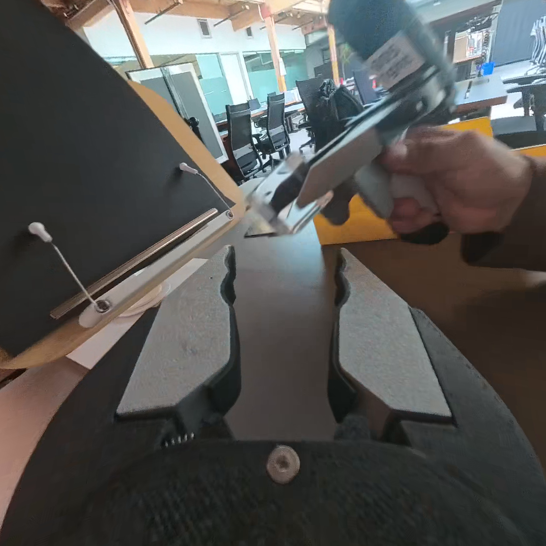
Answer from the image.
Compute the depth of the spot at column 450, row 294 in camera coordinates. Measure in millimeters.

The spot at column 450, row 294 appears at a camera distance of 273 mm.

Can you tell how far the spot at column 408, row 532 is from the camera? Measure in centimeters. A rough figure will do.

In camera coordinates, the spot at column 408, row 532 has a depth of 4 cm.

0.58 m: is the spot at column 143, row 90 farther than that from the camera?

No.

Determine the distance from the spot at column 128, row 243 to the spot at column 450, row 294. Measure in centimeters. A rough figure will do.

distance from the spot at column 128, row 243 to the spot at column 450, row 294 is roughly 34 cm

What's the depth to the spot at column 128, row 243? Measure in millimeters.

The distance between the lens and the spot at column 128, row 243 is 294 mm.

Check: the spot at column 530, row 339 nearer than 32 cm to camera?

Yes.

